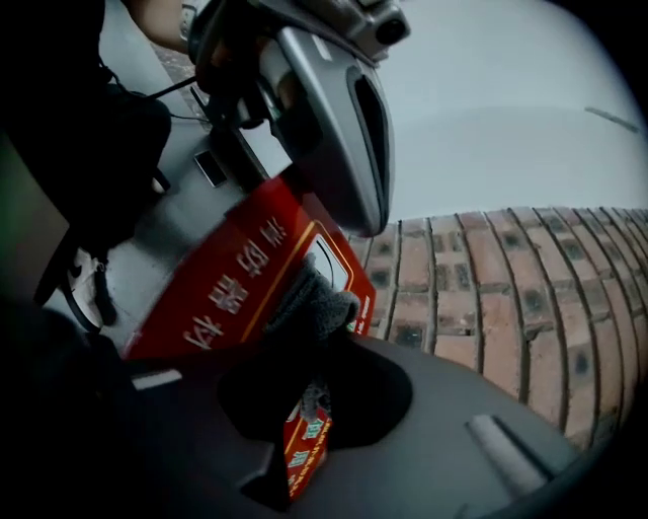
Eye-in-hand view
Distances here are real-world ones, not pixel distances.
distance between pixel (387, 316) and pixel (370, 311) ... 1.3 inches.
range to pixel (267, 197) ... 3.5 inches.
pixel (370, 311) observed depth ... 7.5 inches.
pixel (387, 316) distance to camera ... 7.9 inches.
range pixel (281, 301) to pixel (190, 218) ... 24.1 inches.
